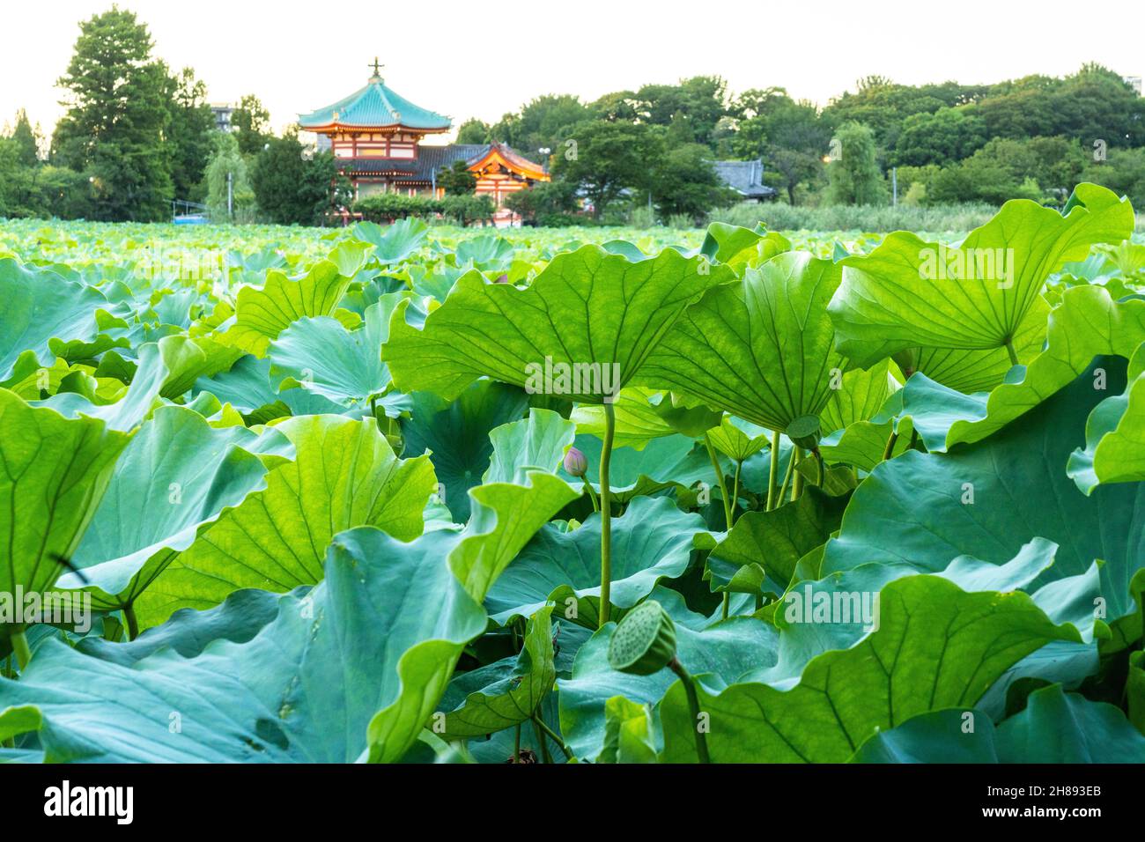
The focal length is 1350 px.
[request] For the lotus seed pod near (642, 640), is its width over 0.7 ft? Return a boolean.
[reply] false
